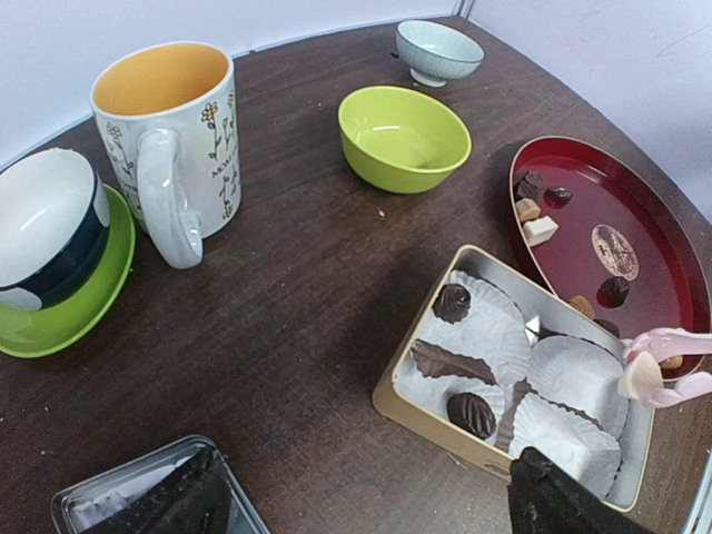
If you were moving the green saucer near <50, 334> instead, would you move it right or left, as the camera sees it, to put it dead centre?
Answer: right
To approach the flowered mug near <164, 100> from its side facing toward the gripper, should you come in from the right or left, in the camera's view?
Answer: right
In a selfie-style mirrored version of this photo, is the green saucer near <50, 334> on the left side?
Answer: no
